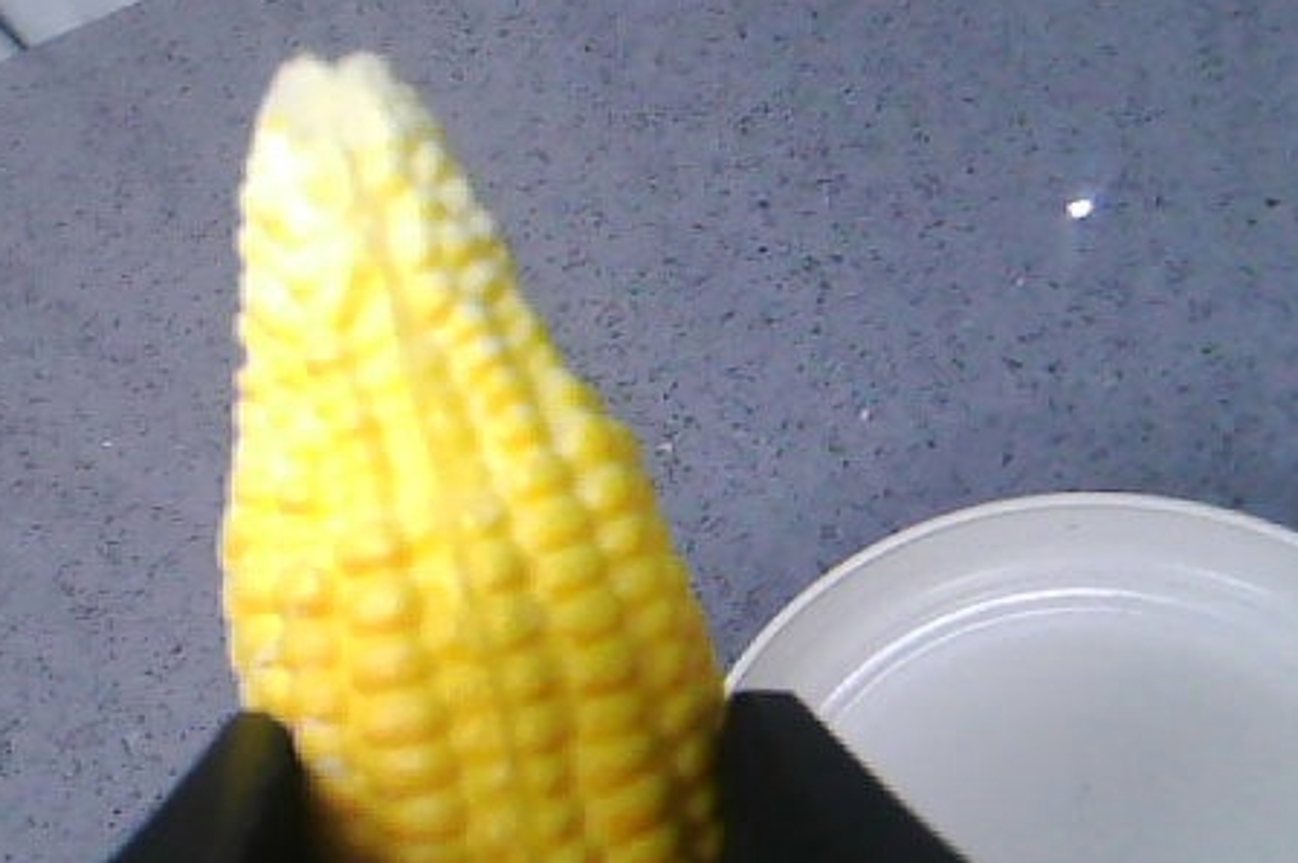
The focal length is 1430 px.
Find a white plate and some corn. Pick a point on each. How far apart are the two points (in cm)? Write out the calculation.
White plate: pixel (1166, 713), depth ≈ 34.1 cm
Corn: pixel (459, 598), depth ≈ 9.7 cm
Gap in the image plane ≈ 16.7 cm
Depth gap = 34.1 - 9.7 = 24.4 cm
Total distance = √(gap in the image plane² + depth gap²) = √(16.7² + 24.4²) = 29.6 cm
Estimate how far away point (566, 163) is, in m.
0.50
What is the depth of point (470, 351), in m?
0.10
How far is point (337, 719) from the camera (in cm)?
9.8
